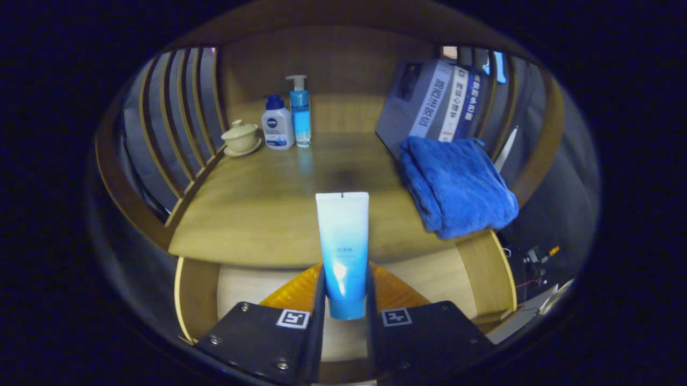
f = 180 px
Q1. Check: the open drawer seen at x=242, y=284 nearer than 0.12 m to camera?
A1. No.

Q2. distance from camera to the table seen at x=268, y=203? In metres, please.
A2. 0.230 m.

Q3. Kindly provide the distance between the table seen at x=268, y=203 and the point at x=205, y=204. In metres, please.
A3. 0.121 m.

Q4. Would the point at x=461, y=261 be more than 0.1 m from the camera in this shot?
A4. Yes.

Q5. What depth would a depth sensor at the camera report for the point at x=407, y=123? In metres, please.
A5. 0.282 m.

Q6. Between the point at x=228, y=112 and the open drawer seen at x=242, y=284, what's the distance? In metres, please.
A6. 0.442 m.

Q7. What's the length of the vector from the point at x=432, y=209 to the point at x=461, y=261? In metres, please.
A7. 0.212 m.

